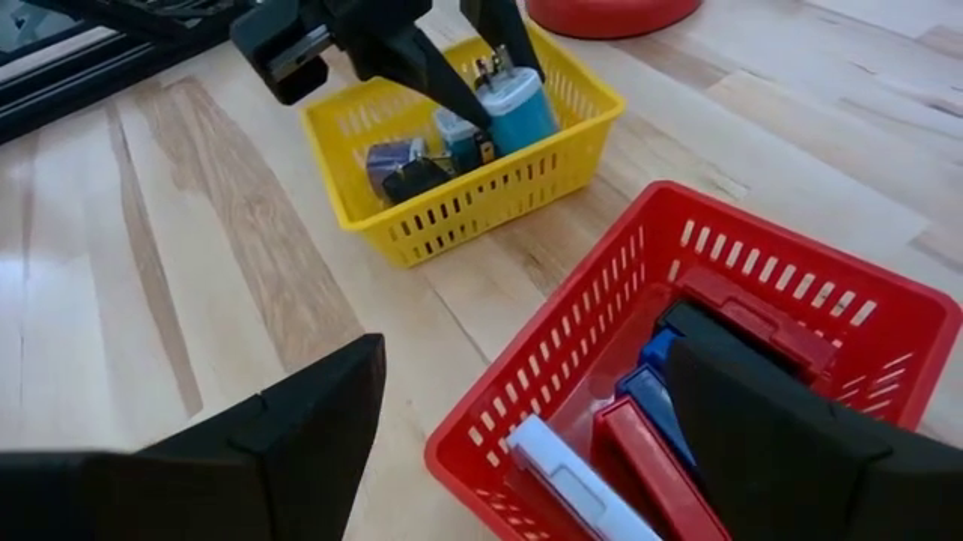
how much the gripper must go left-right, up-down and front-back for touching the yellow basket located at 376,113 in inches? 3.0 in left; 1.6 in up; 9.1 in forward.
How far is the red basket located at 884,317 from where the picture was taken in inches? About 6.9 in.
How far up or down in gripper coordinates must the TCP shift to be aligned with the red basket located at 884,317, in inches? 0.8 in down.
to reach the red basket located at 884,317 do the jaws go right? Yes.
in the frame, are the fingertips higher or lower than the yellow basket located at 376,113 Lower.
